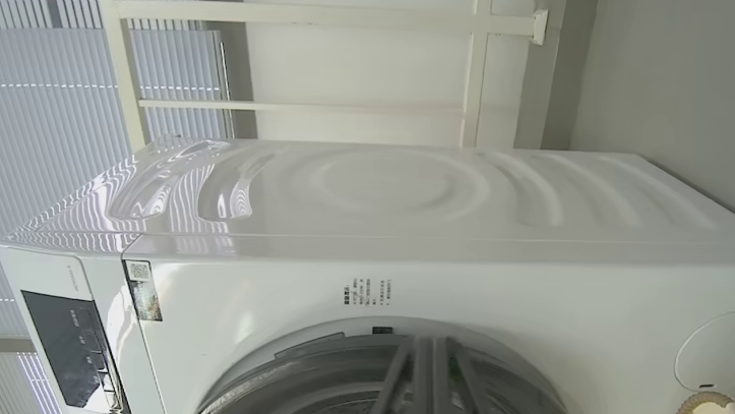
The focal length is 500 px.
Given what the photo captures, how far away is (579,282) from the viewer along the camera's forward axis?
45.3cm

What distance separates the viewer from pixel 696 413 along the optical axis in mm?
459

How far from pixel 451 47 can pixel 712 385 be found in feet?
2.88

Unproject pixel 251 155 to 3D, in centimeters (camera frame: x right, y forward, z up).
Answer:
(-16.1, 73.2, 7.1)

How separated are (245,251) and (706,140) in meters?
0.63

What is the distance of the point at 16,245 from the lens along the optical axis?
48.4 cm

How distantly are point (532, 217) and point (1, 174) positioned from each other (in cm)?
149.8

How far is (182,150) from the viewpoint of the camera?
29.65 inches

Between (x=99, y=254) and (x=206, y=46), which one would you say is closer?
(x=99, y=254)

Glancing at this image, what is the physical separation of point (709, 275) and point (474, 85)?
755mm

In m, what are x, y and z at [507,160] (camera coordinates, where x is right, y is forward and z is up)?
(0.205, 0.725, 0.068)

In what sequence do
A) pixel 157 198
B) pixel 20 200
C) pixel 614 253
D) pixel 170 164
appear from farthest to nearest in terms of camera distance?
pixel 20 200
pixel 170 164
pixel 157 198
pixel 614 253

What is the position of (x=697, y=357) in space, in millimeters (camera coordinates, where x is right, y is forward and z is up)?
(352, 484, -159)

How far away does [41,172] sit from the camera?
56.88 inches

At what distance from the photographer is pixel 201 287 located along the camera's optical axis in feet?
1.54

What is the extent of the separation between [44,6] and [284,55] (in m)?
0.61

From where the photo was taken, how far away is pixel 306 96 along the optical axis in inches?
47.84

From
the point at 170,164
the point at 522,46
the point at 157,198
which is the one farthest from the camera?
the point at 522,46

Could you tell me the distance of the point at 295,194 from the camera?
0.60m

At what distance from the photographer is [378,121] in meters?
1.23

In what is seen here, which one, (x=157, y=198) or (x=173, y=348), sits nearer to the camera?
(x=173, y=348)

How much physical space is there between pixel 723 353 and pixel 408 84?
0.88 m

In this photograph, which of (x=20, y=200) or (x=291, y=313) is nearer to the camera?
(x=291, y=313)
